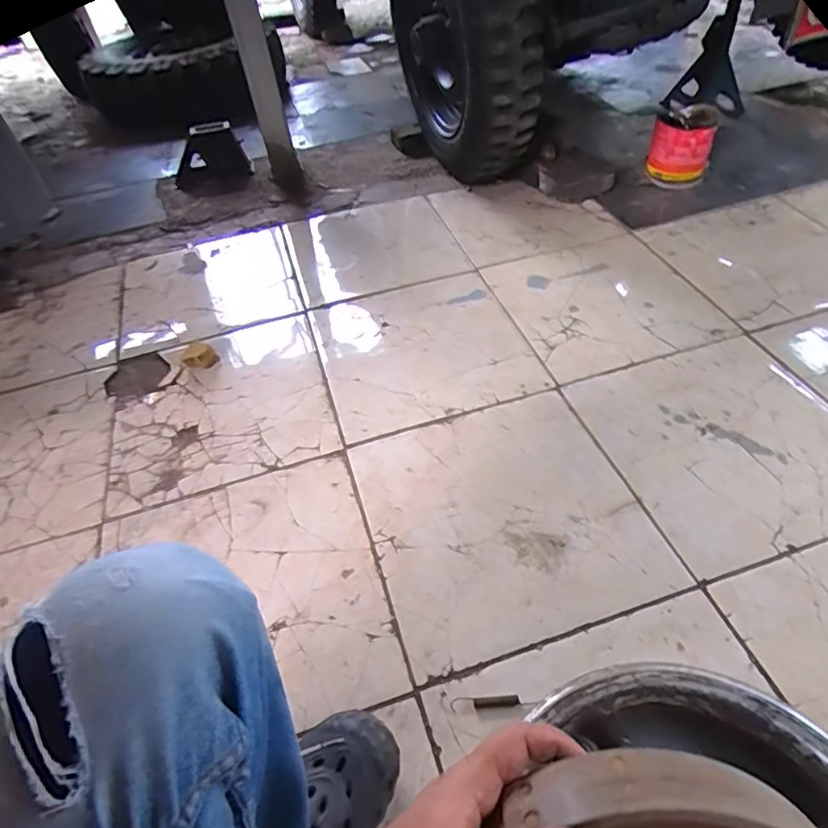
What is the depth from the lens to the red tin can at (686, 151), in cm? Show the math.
Edge pixels: (682, 107), (682, 188)
Actual size across the line of sight ≈ 21.1 cm
Apparent size = 188 - 107 = 81 px
Focal length ≈ 540 px
Depth = focal length · actual size / apparent size = 540 · 21.1 / 81 = 140.7 cm
